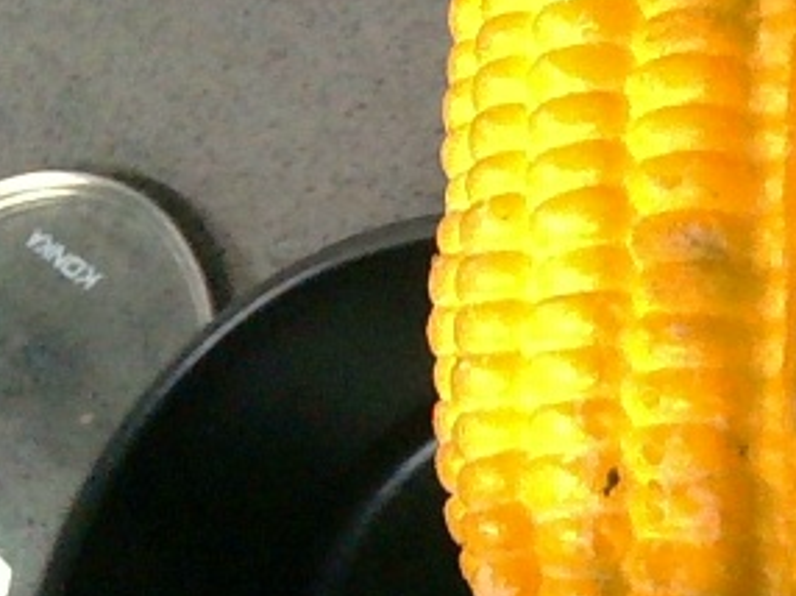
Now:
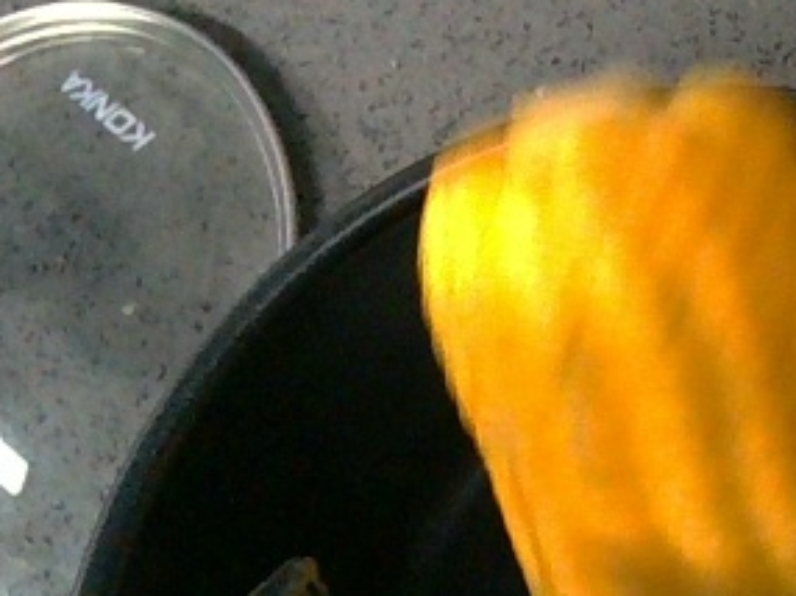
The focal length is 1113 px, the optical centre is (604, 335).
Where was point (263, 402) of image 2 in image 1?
[172, 464]
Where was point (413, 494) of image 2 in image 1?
[309, 541]
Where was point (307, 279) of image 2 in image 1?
[197, 369]
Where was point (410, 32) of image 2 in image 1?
[305, 178]
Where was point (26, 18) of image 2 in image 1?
out of view
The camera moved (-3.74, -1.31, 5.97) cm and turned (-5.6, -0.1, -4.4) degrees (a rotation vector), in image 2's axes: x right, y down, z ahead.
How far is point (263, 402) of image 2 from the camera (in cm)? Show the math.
Match in image 1: (172, 464)
Lens distortion: small
Corrected for the turn = (172, 464) rotated by (5.6, 0.1, 4.4) degrees = (172, 322)
Disparity in x = 172 - 263 = -91 px
Pixels from centre = 172 - 604 = -432 px
Depth = (focal length * move right - pixels from centre * move ahead) / disparity = (1113 * (-3.74) - (-432) * 5.97) / (-91) = (-4162.62 - (-2579.04)) / (-91) = -1583.58 / (-91) = 17.4 cm
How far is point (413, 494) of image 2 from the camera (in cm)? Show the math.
Match in image 1: (309, 541)
Lens distortion: small
Corrected for the turn = (309, 541) rotated by (5.6, 0.1, 4.4) degrees = (304, 407)
Disparity in x = 304 - 413 = -109 px
Pixels from centre = 304 - 604 = -300 px
Depth = (focal length * move right - pixels from centre * move ahead) / disparity = (1113 * (-3.74) - (-300) * 5.97) / (-109) = (-4162.62 - (-1791)) / (-109) = -2371.62 / (-109) = 21.8 cm
